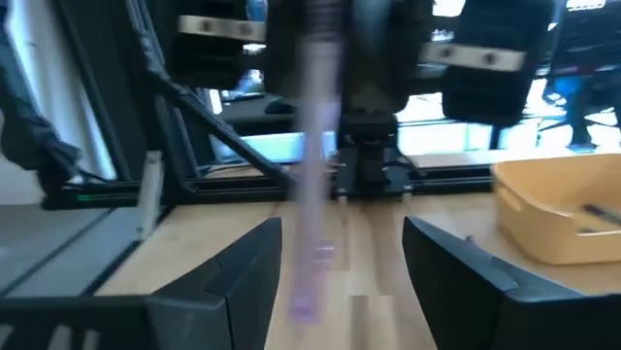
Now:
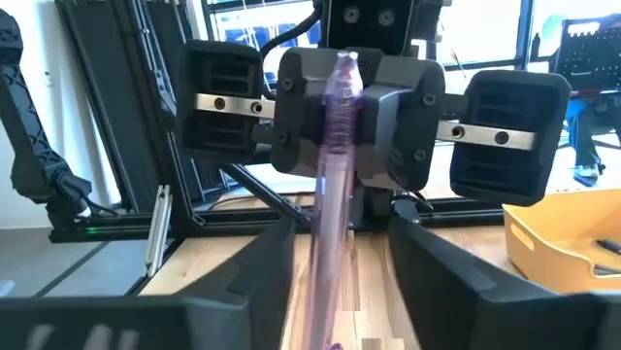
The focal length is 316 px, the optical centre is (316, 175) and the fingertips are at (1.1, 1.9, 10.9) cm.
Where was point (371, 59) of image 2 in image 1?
out of view
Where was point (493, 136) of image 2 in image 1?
[480, 57]
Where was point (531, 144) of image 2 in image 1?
[517, 65]
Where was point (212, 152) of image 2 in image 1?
[200, 79]
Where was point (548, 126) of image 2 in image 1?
[534, 46]
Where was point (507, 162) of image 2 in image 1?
[495, 86]
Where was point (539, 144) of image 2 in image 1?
[525, 64]
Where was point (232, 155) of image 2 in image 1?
[221, 82]
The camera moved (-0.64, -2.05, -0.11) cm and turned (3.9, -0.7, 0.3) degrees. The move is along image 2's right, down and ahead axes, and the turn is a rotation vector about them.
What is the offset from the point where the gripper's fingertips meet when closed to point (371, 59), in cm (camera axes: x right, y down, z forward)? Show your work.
Same point in image 1: out of view, so can't triangulate
Depth by eye ≈ 14.3 cm
Right of the camera = (x - centre x) * depth / focal length = (371 - 316) * 14.3 / 316 = 2.5 cm
Down from the camera = (y - centre y) * depth / focal length = (59 - 175) * 14.3 / 316 = -5.2 cm
Offset = (right, down, depth) - fingertips = (2.5, -5.2, 14.3) - (1.1, 1.9, 10.9) = (1.4, -7.1, 3.4) cm
Between the fingers? no
